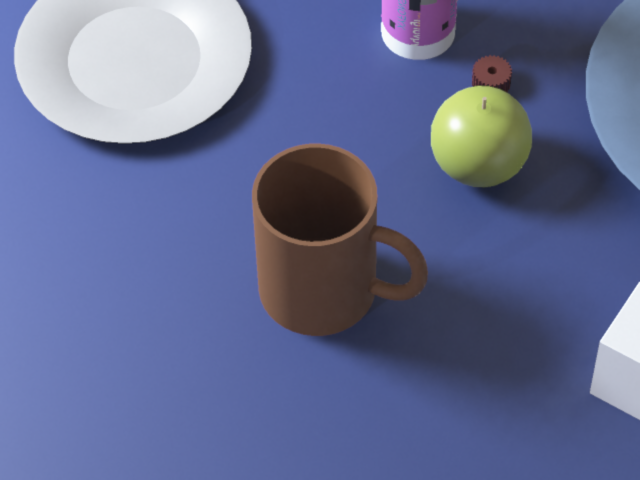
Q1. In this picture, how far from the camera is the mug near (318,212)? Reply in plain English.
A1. Depth: 4.2 ft.

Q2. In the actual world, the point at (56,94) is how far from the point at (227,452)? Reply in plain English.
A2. Straight line: 1.0 ft.

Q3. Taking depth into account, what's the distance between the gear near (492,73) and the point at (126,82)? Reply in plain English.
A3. Somewhere around 0.8 ft.

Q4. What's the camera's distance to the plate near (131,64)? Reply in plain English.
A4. Looks like 4.6 ft.

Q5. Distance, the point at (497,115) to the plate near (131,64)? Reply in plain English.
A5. Just about 0.9 ft.

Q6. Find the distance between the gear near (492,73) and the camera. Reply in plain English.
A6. 4.5 ft, roughly.

